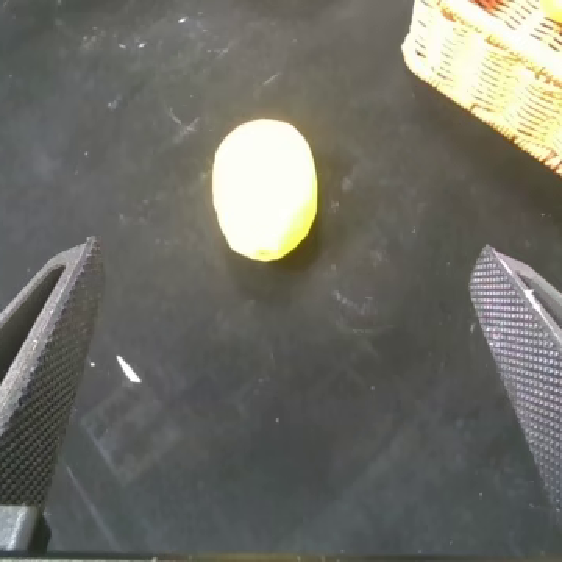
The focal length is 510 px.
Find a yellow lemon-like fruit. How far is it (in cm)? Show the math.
Location: (264, 189)
Opposite edges: (264, 119), (264, 259)
Span in pixels = 259 - 119 = 140 px
True span ~ 8.3 cm
Distance from the camera = focal length * true span / span in pixels = 510 * 8.3 / 140 = 30.2 cm
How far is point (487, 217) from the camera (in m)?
0.297
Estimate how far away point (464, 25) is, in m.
0.271
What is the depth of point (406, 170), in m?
0.315
